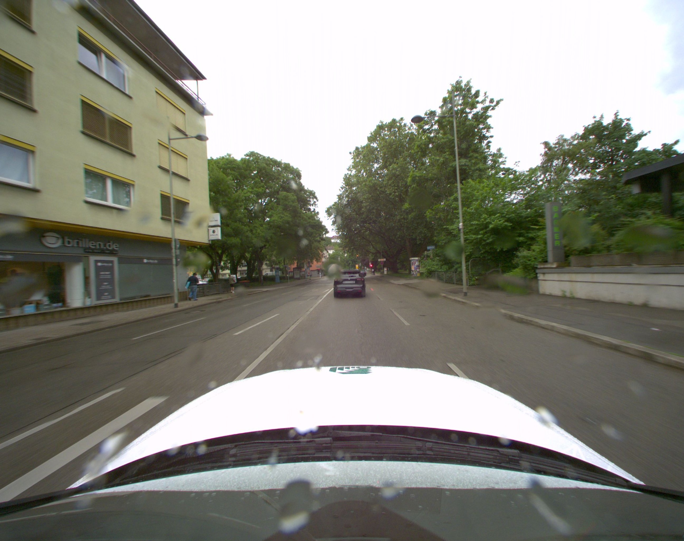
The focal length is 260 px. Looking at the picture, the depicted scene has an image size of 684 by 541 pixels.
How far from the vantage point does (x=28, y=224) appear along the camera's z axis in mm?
9239

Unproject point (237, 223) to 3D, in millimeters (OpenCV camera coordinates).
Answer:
(-9795, -3989, 22887)

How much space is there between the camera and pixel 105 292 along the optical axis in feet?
39.7

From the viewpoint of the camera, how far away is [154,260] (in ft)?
48.4

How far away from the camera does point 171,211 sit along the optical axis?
43.7 ft

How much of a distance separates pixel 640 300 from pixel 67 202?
65.9 feet

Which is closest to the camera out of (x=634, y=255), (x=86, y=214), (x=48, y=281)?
(x=634, y=255)

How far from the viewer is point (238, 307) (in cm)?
1235

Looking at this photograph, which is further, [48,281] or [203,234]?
[203,234]

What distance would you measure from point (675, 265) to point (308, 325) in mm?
9884

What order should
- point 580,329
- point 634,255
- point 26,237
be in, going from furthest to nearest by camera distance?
point 26,237
point 634,255
point 580,329

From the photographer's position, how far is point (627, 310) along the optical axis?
278 inches

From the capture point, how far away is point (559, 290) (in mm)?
10260

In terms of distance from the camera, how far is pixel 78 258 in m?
11.1

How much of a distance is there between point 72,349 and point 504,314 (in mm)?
11902

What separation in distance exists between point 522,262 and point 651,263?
4.58m

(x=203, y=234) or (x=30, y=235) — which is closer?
(x=30, y=235)

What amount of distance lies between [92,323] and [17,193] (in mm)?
4895

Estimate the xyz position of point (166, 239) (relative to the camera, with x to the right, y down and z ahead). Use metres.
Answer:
(-10.29, -1.65, 14.60)

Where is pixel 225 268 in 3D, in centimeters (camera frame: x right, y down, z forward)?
(-2063, -10, 4350)

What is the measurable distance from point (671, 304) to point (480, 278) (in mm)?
9842

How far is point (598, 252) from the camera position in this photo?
10.6m

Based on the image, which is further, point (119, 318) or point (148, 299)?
point (148, 299)
